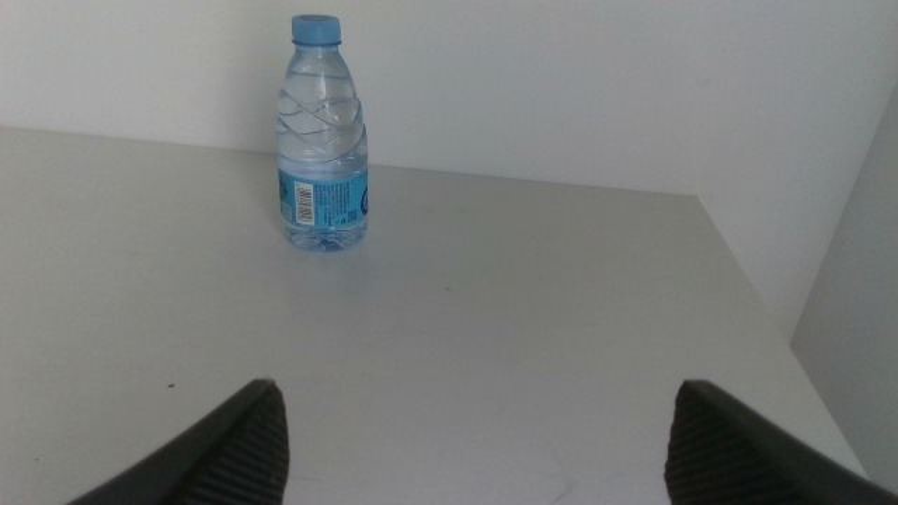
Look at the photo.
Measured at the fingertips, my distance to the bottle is 365 millimeters.
